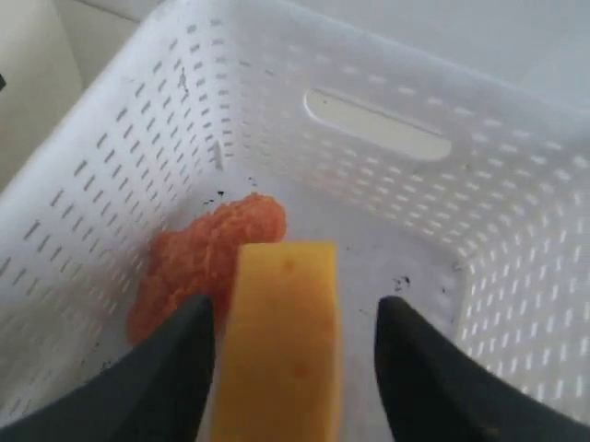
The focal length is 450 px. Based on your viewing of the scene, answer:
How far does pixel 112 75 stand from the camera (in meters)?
0.122

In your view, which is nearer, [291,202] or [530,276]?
[530,276]

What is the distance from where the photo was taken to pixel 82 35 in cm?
24.0

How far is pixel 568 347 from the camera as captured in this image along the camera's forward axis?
4.68 inches

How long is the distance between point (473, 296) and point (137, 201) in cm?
13.6

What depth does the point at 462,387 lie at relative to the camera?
0.076 m

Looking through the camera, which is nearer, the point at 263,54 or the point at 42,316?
the point at 42,316

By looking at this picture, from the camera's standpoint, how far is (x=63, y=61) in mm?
186

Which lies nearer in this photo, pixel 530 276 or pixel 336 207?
pixel 530 276

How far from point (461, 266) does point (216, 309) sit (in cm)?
10.7

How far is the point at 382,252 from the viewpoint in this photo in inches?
7.83

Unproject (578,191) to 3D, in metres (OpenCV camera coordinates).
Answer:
(0.086, -0.003, 0.139)

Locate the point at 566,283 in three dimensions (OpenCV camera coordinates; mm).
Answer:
(78, 23, 131)

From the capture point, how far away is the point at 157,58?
0.135 metres

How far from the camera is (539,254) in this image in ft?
0.494

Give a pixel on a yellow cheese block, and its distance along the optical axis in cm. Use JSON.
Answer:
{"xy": [281, 359], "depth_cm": 11.4}

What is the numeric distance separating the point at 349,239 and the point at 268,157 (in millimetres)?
51

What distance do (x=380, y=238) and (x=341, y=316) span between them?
0.039 m
